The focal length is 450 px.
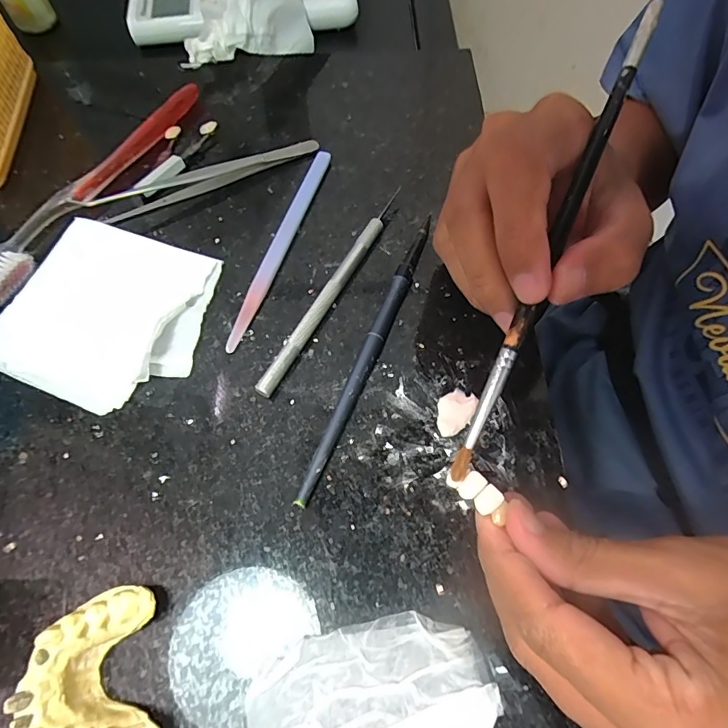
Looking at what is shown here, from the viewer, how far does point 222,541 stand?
187 mm

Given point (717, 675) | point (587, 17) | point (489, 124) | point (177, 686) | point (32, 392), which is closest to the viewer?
point (717, 675)

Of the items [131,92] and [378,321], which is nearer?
[378,321]

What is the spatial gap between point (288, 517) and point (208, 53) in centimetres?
30.0

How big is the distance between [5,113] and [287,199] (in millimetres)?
182

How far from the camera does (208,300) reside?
0.763 ft

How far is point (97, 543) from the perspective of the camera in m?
0.187

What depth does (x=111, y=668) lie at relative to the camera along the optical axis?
168mm

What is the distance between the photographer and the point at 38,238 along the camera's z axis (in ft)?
0.818

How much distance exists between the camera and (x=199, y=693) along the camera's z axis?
0.165 metres

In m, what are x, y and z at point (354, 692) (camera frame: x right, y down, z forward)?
(-0.003, 0.119, 0.164)

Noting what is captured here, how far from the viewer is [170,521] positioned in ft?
0.623

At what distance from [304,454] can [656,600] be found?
0.136 metres

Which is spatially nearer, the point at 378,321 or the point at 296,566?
the point at 296,566

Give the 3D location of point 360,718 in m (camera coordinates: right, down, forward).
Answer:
(-0.001, 0.126, 0.161)

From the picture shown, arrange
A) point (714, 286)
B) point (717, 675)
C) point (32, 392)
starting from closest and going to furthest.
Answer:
point (717, 675)
point (32, 392)
point (714, 286)

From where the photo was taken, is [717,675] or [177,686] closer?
[717,675]

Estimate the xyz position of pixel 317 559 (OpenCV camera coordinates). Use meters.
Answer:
(-0.019, 0.079, 0.184)

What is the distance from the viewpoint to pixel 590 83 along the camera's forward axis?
108.0 cm

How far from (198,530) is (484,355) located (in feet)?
0.496

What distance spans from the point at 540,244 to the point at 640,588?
11.4cm

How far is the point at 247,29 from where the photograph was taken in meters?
0.307

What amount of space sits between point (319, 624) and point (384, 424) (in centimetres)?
8.4
